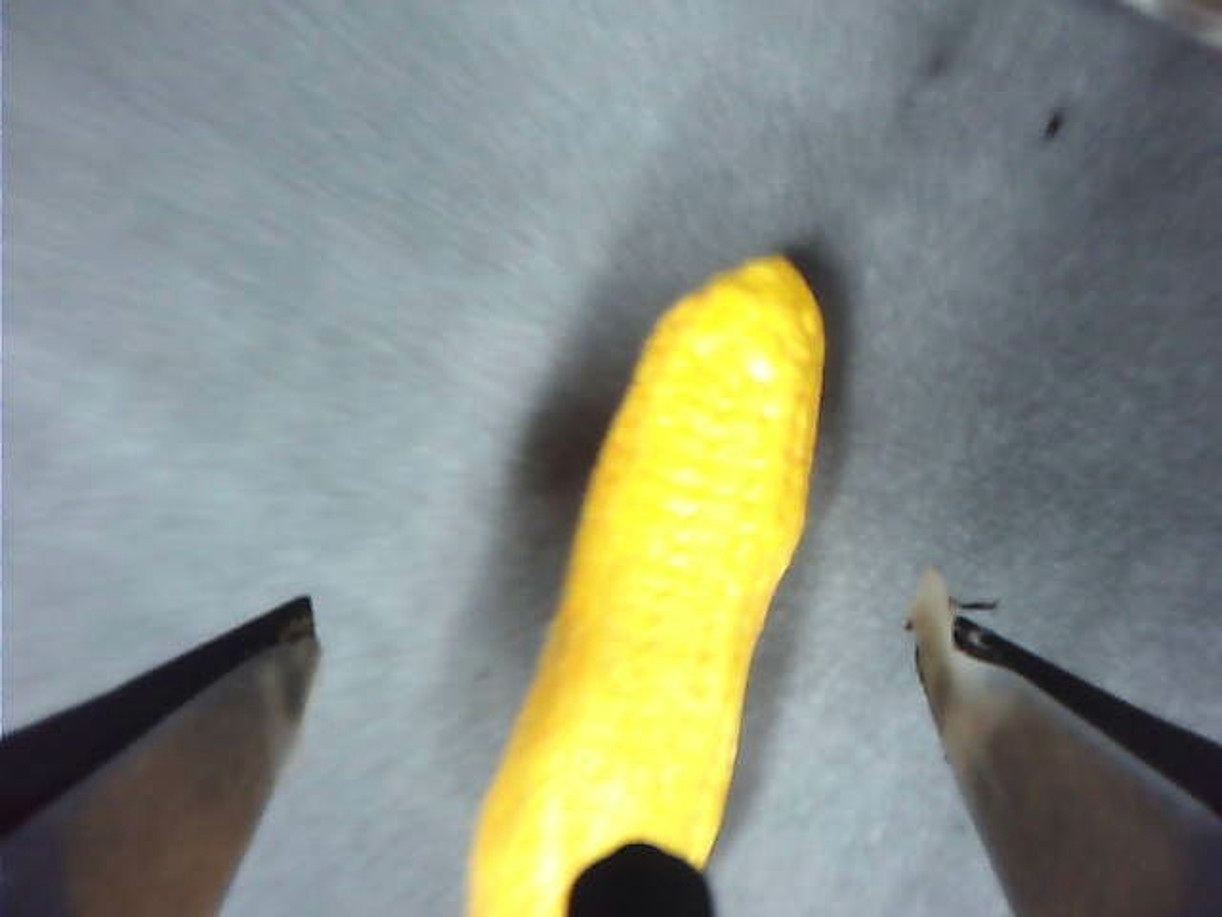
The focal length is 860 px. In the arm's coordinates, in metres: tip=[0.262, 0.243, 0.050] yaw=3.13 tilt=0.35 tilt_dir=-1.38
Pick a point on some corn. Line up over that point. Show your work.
Corn: at (678, 575)
Where the gripper would land: (628, 612)
Error right in the picture ≈ 0.009 m
Error up in the picture ≈ 0.006 m
Picture right, in the arm's axes = (cos(yaw), sin(yaw)) = (cos(3.13), sin(3.13)) = (-1.000, 0.012)
Picture up, in the arm's axes = (-sin(yaw), cos(yaw)) = (-0.012, -1.000)
Move = error right × picture right + error up × picture up = 0.009 × (-1.000, 0.012) + 0.006 × (-0.012, -1.000) = (-0.009, -0.006) m
Goal = tip + move = (0.262, 0.243) + (-0.009, -0.006) = (0.253, 0.237) m
Length of the move = √((-0.009)² + (-0.006)²) = 0.011 m
Already lined up (within 0.02 m)? 0.011 < 0.02, so yes
